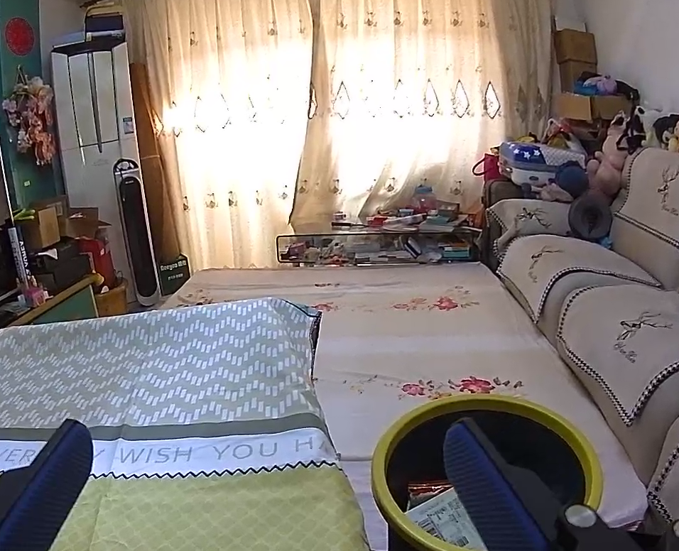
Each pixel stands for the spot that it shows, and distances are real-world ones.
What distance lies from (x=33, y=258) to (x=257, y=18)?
6.866ft

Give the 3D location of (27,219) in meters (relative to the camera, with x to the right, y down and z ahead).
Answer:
(-1.576, -0.318, 1.812)

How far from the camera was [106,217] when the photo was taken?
2409mm

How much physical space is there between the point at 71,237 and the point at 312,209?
1.597m

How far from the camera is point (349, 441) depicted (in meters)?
1.097

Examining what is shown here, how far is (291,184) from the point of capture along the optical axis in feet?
9.689

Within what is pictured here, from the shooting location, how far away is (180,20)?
256.8 cm

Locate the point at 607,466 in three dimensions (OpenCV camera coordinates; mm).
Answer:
(714, 463, 891)

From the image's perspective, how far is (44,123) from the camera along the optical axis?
208.1 centimetres

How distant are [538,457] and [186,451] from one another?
0.374 metres

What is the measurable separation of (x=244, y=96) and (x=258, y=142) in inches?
13.23

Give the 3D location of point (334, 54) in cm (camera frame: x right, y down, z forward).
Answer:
(1.6, -147.3, 265.6)

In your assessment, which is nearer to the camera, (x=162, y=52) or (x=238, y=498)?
(x=238, y=498)

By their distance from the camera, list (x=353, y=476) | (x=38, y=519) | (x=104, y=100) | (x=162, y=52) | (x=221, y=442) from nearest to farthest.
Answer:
(x=38, y=519) < (x=221, y=442) < (x=353, y=476) < (x=104, y=100) < (x=162, y=52)

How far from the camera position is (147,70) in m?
2.674

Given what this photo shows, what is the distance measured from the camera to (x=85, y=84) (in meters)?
2.217

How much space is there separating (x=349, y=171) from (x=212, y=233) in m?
1.063

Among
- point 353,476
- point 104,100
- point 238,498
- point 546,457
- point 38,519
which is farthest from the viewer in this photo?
point 104,100

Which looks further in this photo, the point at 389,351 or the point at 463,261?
the point at 463,261

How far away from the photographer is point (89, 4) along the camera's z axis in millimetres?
2522

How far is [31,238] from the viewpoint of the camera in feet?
6.031

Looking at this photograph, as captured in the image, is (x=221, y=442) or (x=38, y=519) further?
(x=221, y=442)

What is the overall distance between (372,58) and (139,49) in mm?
1651
